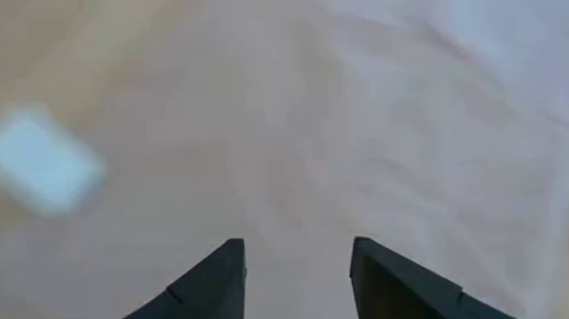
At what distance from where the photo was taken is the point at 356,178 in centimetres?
20.8

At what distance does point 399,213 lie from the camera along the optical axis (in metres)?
0.211

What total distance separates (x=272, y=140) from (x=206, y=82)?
42mm

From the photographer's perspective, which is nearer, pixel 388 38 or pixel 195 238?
pixel 195 238

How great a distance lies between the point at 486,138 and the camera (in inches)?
9.70

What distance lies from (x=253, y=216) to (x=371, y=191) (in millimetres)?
64

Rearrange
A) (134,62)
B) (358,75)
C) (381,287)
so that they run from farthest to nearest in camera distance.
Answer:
(358,75), (134,62), (381,287)

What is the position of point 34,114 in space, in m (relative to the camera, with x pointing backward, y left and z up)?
(-0.163, 0.106, 0.019)

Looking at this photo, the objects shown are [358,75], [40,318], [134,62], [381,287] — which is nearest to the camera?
[381,287]

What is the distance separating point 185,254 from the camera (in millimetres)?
167

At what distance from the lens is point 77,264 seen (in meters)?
0.151

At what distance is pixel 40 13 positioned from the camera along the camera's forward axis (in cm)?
17.7

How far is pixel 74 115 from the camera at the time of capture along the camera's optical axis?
168mm

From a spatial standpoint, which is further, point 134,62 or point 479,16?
point 479,16

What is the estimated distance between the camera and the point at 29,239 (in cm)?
14.8

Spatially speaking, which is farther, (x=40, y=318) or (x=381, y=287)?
(x=40, y=318)

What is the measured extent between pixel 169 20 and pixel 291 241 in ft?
0.401

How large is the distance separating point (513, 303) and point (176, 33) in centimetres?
22.3

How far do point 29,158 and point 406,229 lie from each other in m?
0.178

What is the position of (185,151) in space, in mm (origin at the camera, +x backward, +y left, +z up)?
(-181, 45, 4)

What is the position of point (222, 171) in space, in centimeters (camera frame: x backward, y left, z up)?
(-18.4, 2.9, -0.6)

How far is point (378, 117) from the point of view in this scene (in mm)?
224

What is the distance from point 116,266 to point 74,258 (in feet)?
0.055
